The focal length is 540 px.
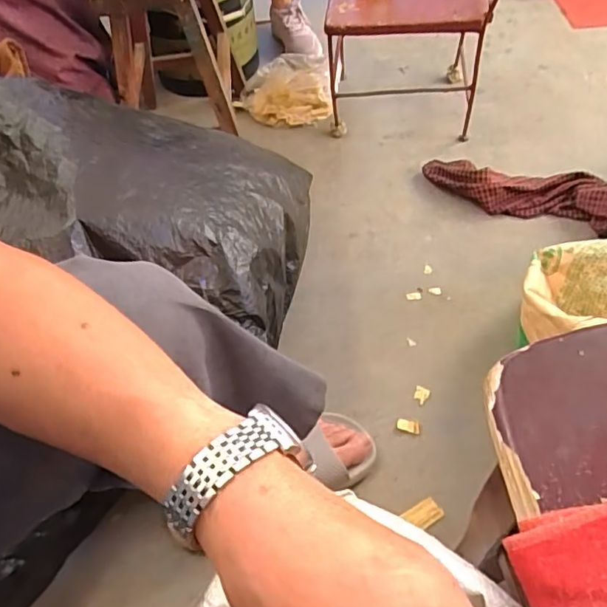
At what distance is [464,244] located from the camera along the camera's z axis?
1008 mm

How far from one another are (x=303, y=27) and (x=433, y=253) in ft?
2.626

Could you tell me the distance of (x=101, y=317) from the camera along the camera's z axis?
0.283 m

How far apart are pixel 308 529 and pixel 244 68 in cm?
131.1

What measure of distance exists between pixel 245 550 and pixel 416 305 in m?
0.752

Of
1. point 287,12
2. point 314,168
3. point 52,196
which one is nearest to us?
point 52,196

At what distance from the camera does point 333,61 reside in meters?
1.133

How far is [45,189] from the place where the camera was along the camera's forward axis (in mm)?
640

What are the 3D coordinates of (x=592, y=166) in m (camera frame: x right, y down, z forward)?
(0.574, -0.276, 1.099)

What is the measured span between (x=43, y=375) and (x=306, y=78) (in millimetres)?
1116

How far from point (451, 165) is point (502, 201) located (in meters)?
0.118

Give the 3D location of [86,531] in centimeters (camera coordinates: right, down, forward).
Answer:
(-28.2, 29.2, 71.9)

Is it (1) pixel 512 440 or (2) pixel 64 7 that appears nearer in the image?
(1) pixel 512 440

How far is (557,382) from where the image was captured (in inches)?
13.82

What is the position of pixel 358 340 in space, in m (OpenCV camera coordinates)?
(0.087, 0.057, 0.892)

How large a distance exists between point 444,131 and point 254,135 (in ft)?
1.368

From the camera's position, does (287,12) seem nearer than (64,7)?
No

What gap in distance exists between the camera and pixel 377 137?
1175 mm

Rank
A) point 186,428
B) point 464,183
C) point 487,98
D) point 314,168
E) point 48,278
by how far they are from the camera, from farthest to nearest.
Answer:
point 487,98 > point 314,168 > point 464,183 > point 48,278 > point 186,428

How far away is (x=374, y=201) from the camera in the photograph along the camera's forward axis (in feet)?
3.526

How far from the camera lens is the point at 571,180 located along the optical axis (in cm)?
101.9

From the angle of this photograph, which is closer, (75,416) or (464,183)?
(75,416)

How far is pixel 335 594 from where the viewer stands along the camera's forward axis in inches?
7.74
